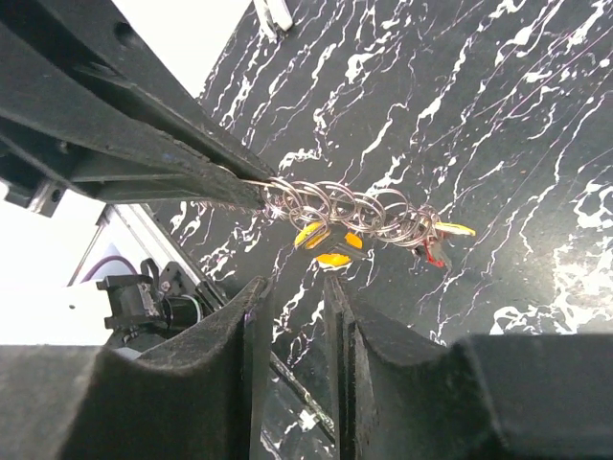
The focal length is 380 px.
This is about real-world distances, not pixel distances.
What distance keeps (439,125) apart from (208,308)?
0.380 m

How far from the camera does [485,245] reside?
1.197ft

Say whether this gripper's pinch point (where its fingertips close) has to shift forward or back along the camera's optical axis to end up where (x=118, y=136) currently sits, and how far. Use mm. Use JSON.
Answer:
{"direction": "back", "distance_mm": 26}

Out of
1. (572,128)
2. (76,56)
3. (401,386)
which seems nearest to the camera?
(401,386)

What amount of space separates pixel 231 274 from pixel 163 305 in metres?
0.099

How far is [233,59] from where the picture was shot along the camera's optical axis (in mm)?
607

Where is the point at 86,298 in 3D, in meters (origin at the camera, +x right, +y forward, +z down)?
(-0.236, 0.400, 0.070)

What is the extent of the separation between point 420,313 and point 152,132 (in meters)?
0.327

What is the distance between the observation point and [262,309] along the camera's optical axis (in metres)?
0.119

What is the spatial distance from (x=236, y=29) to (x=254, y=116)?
0.581 feet

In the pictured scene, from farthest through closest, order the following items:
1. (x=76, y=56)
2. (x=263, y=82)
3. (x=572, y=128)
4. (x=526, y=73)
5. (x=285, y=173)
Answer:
(x=263, y=82), (x=285, y=173), (x=526, y=73), (x=572, y=128), (x=76, y=56)

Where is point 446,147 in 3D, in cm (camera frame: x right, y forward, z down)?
(15.0, 40.2, -9.3)

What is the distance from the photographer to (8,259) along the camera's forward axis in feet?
2.116

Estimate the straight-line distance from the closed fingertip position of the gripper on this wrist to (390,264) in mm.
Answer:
280

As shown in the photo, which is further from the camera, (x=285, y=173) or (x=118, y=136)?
(x=285, y=173)

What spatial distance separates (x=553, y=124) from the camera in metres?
0.353

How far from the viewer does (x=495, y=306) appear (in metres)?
0.351

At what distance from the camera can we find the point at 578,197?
1.090ft

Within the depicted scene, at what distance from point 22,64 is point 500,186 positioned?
1.237 ft

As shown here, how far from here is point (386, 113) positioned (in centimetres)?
44.7

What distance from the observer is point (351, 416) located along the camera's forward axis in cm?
10.3

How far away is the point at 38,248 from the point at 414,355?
785 millimetres

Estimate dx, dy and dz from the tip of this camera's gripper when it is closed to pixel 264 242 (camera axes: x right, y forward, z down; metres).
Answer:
(-0.049, 0.357, -0.004)

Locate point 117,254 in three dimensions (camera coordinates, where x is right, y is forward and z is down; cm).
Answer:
(-34.6, 68.3, 3.8)

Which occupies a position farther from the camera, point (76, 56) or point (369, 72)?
point (369, 72)

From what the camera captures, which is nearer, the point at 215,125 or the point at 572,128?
the point at 215,125

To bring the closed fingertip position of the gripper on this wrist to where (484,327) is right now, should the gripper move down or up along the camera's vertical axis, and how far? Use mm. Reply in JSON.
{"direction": "down", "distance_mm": 71}
